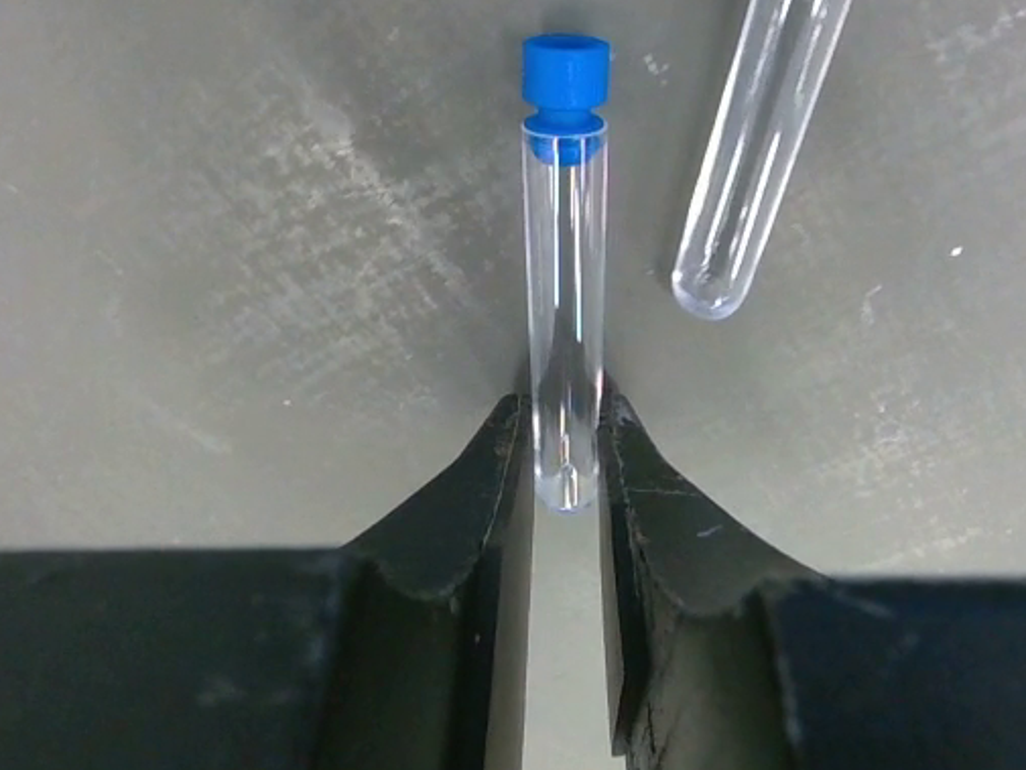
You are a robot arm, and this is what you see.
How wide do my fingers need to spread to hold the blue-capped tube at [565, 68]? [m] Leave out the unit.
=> 0.013
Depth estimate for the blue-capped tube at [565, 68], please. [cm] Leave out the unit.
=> 10.9
